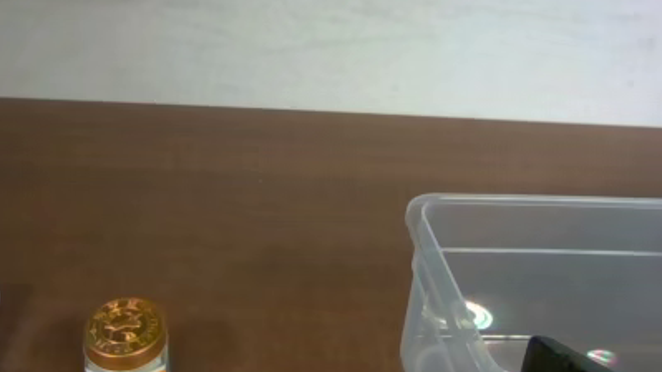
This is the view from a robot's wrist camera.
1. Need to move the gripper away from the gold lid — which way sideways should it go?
right
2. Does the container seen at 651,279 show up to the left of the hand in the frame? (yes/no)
no
